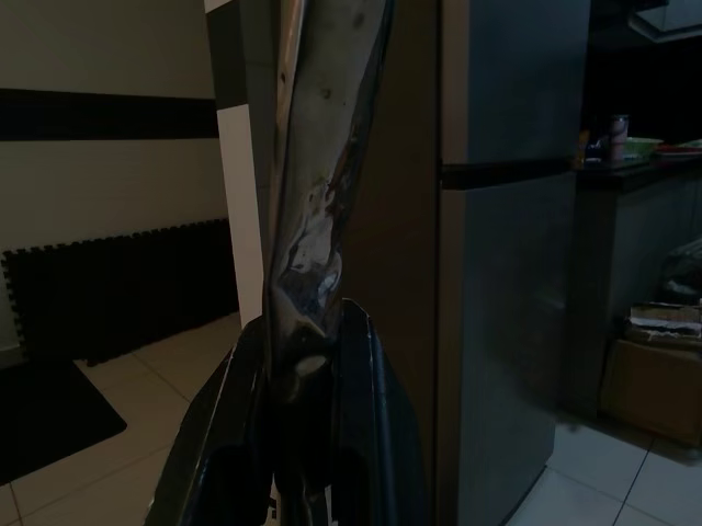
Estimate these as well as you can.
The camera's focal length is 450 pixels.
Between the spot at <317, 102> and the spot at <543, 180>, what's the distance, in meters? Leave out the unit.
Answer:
0.893
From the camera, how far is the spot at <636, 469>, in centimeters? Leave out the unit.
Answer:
107.4
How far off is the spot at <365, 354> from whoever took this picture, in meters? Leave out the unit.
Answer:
0.074
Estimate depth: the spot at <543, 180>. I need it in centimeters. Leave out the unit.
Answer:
86.6
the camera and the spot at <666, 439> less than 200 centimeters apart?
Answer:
Yes.
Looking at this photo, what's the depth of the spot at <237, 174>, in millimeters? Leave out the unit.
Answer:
992
